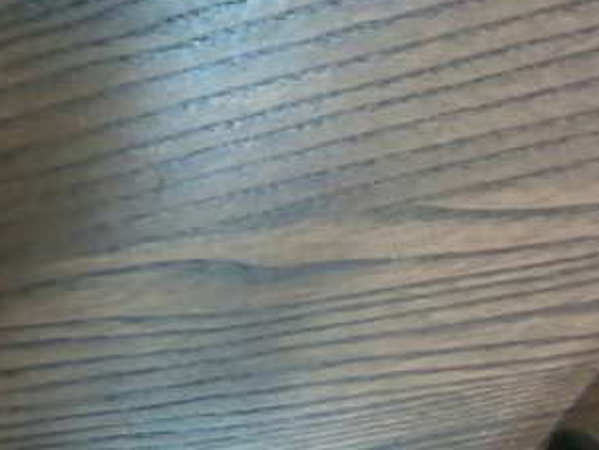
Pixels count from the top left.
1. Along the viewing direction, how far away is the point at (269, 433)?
19.2 centimetres
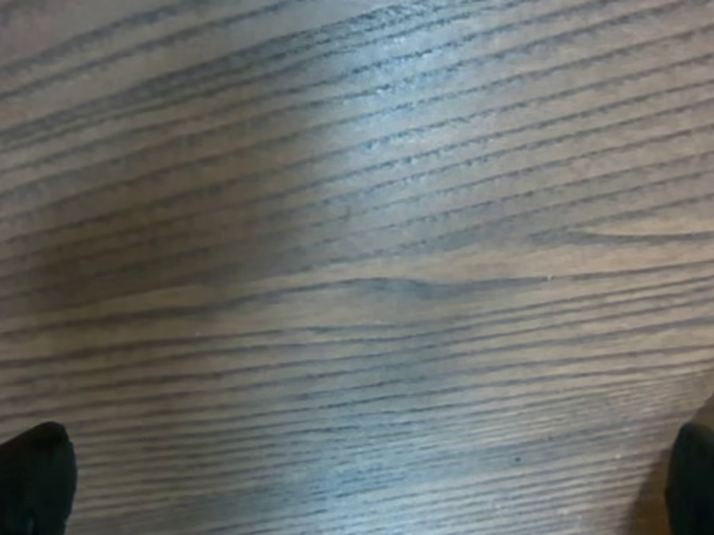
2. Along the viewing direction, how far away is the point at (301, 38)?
15.7 centimetres
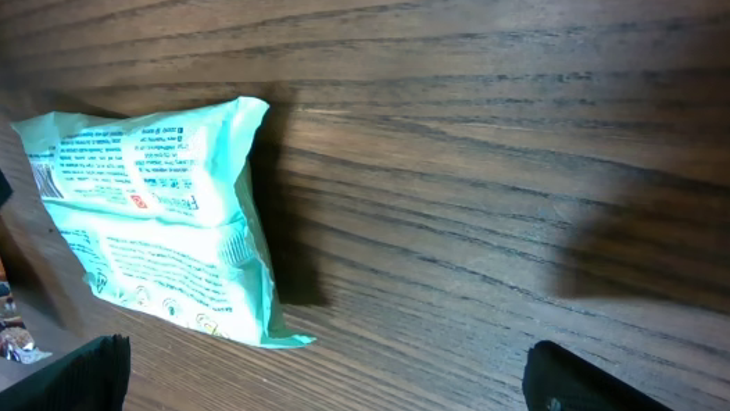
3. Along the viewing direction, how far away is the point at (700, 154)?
8.4 centimetres
